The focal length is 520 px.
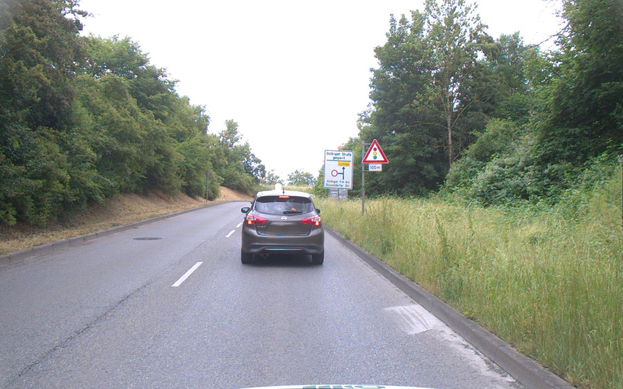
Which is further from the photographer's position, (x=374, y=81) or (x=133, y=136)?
(x=374, y=81)

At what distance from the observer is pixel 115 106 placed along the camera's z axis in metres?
22.3

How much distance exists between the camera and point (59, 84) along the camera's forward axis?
17007mm

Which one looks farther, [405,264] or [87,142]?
[87,142]

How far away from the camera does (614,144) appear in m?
18.4

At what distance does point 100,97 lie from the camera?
869 inches

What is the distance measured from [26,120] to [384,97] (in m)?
26.3

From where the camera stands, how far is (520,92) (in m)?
41.9

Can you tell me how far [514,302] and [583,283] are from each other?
996 millimetres

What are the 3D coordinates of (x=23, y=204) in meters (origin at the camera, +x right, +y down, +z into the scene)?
(-7.97, 0.34, 14.25)

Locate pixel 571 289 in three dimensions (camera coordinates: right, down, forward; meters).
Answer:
(2.19, 0.80, 4.50)

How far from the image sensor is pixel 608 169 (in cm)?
1552

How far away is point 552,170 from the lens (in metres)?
18.8

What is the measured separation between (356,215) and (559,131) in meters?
8.55

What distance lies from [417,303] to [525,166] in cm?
1541

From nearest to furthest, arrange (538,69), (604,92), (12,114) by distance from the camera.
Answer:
(12,114) → (604,92) → (538,69)

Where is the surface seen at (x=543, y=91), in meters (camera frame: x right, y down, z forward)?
(8.30, -3.48, 19.13)

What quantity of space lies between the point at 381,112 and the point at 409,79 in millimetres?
4424

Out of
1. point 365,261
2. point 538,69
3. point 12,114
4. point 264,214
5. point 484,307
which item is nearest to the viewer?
point 484,307

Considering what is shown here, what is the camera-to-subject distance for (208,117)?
44714 millimetres

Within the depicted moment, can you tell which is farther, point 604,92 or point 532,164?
point 532,164

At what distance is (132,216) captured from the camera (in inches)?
961

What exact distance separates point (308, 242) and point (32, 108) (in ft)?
34.5
